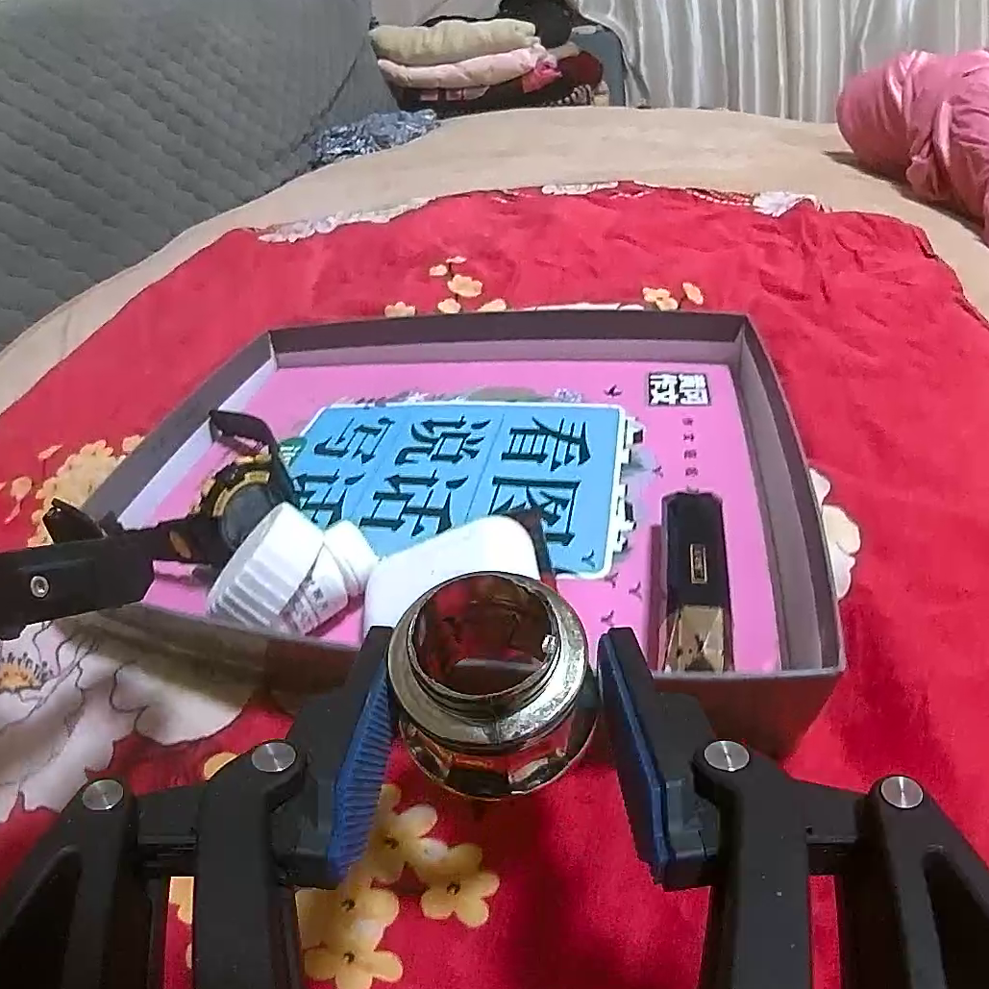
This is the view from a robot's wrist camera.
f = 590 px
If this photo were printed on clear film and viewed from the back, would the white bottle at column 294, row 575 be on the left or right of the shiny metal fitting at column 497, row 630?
Right.
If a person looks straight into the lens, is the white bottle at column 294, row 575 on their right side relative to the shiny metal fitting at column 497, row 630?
Yes.
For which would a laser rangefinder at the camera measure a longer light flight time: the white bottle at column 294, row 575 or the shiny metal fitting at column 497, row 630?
The white bottle.
